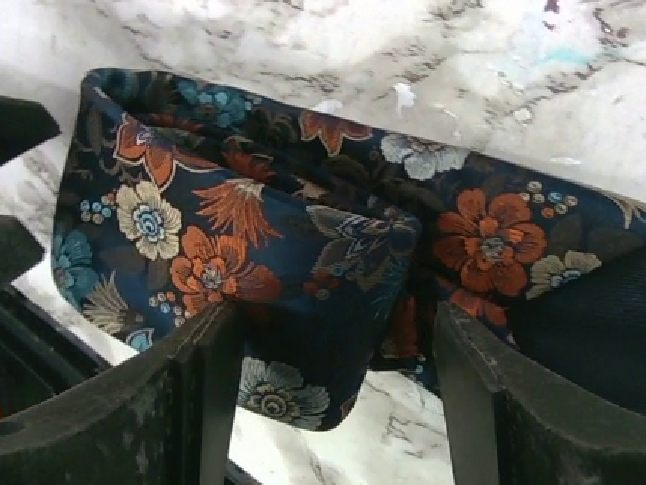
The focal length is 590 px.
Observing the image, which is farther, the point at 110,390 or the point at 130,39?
the point at 130,39

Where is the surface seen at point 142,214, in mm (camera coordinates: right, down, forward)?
(-47, -7, 158)

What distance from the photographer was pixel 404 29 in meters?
0.16

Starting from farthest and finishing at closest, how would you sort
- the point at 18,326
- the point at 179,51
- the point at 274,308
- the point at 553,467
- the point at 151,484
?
the point at 18,326
the point at 179,51
the point at 274,308
the point at 151,484
the point at 553,467

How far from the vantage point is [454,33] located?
0.511 feet

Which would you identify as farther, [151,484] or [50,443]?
[151,484]

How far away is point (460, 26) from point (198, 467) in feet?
0.41

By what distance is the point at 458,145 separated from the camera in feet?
0.53

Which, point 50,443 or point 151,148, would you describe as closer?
point 50,443

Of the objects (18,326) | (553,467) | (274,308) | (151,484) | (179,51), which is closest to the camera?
(553,467)

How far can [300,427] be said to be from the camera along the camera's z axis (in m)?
0.15

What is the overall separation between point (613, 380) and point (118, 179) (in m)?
0.14

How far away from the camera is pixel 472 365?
0.321ft

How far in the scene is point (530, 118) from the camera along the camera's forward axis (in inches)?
5.87

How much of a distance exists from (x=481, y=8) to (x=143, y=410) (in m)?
0.12

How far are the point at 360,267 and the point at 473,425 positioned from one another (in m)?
0.05

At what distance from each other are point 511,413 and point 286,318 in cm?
7.5

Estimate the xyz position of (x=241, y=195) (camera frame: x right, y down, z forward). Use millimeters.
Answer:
(-19, -11, 143)

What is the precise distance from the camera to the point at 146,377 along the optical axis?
0.10 metres

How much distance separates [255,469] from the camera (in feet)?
0.84

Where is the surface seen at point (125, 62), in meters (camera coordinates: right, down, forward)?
(-0.078, -0.071, 0.238)

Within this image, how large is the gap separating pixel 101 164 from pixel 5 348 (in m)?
0.24

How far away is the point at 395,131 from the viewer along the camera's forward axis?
6.81 inches
